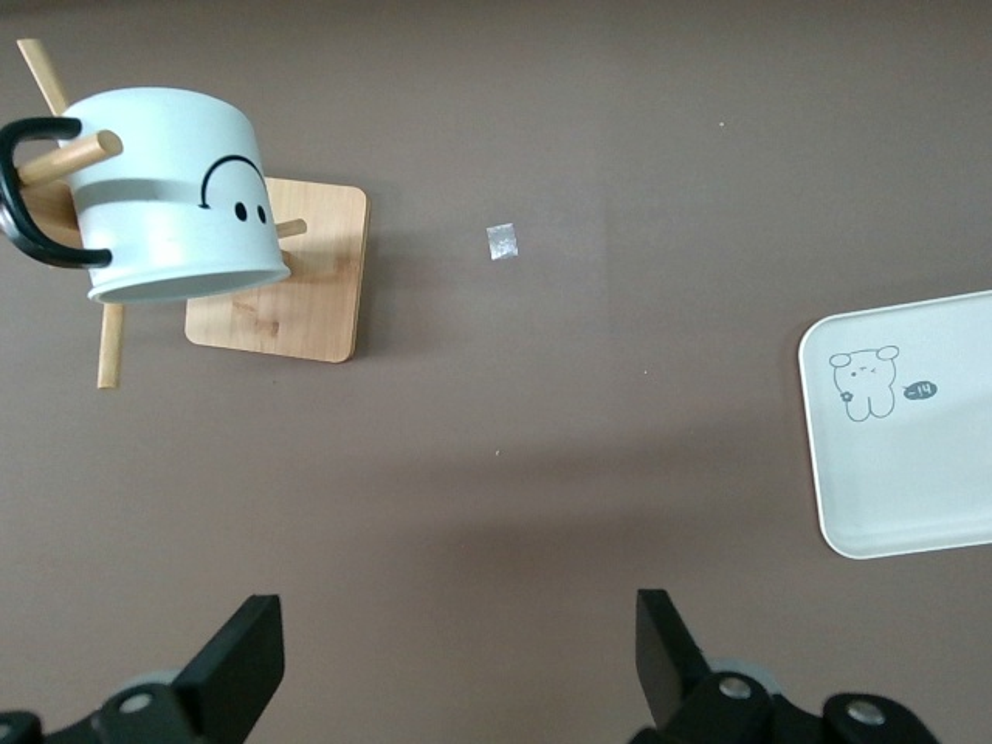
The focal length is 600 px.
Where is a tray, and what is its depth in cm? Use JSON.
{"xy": [896, 378], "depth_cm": 52.4}
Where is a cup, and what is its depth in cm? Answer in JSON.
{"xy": [177, 225], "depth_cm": 27.3}
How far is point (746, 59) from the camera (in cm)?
51.9
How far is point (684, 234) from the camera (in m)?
0.532
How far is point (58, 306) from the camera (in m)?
0.584
